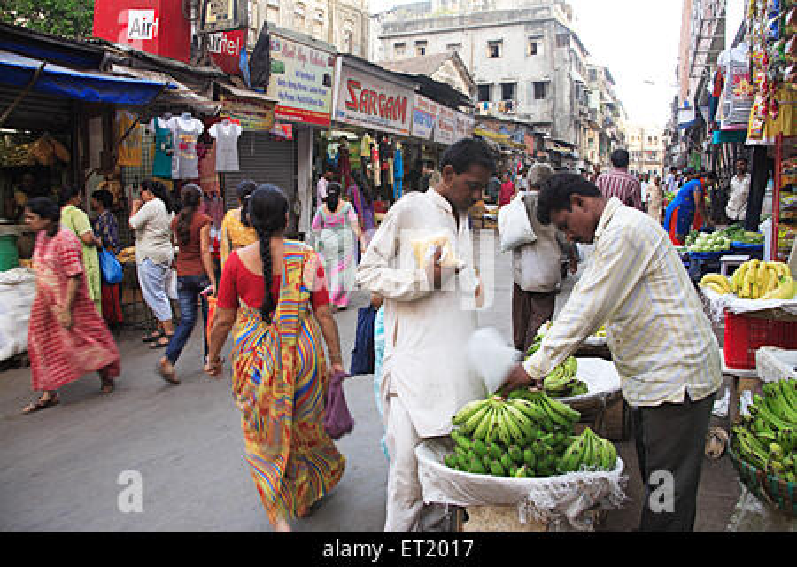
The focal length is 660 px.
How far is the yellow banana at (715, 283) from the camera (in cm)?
525.4
